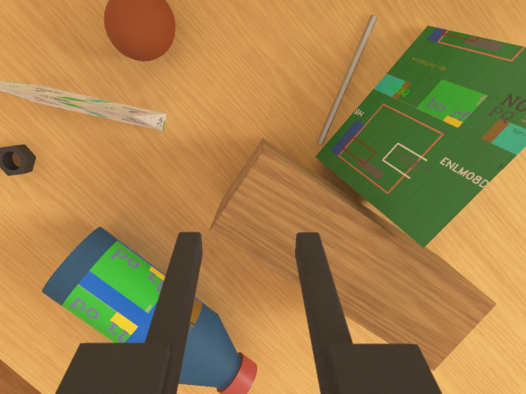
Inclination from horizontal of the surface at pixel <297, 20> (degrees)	0 deg
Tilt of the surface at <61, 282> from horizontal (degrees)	1 deg
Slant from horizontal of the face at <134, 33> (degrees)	24 deg
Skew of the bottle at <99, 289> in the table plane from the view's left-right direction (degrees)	40 deg
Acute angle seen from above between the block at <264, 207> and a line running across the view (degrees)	34 deg
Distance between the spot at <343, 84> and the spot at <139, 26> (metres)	0.126 m
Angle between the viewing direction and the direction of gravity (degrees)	14 deg
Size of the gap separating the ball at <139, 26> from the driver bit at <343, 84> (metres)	0.106 m
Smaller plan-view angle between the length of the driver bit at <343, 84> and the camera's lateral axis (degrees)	68 deg
